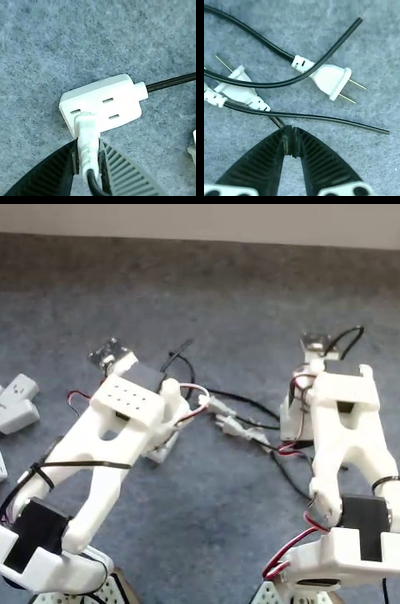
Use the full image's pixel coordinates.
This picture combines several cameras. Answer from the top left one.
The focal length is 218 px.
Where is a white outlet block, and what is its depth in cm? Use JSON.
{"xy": [104, 104], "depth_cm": 14.1}
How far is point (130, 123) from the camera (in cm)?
16.5
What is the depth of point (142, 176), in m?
0.10
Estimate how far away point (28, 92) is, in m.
0.15
